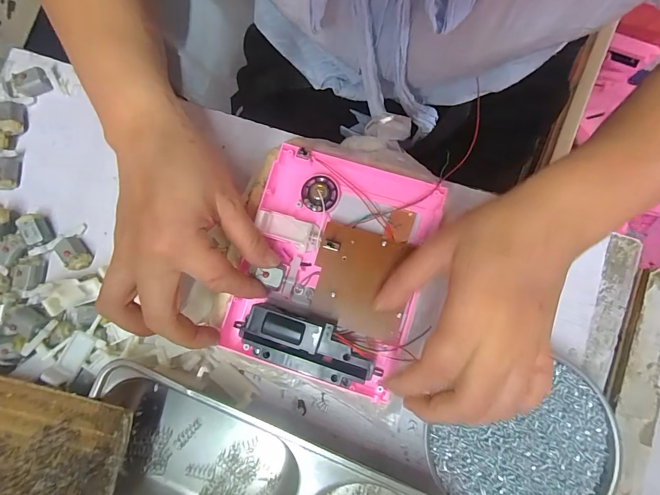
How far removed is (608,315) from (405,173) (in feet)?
0.671

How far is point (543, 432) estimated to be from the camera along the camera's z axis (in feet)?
0.874

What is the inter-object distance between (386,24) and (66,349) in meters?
0.342

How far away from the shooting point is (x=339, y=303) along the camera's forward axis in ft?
0.863

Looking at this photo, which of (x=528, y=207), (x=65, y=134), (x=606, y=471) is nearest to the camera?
(x=528, y=207)

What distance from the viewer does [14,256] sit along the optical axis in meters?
0.307

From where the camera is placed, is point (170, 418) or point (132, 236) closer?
point (132, 236)

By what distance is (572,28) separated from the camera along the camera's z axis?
0.225 meters

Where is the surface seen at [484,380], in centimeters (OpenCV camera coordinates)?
(8.4, 7.2, 19.1)

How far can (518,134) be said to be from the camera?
1.334 ft

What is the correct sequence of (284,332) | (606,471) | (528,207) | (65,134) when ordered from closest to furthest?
(528,207)
(284,332)
(606,471)
(65,134)

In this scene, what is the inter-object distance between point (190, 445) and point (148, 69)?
28.0 cm

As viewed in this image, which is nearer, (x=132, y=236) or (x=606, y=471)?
(x=132, y=236)

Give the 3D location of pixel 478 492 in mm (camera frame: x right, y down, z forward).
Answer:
(110, 181, 261)

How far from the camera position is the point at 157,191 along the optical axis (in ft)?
0.668

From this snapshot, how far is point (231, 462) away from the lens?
0.283 meters

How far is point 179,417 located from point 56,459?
3.20 inches

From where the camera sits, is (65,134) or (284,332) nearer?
(284,332)

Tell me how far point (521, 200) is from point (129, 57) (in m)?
0.253

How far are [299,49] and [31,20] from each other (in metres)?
0.295

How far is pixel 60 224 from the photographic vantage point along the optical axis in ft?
1.049

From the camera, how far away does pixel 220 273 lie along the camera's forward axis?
22.3 centimetres

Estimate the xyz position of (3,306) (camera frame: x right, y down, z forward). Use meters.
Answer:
(-0.277, 0.050, 0.299)
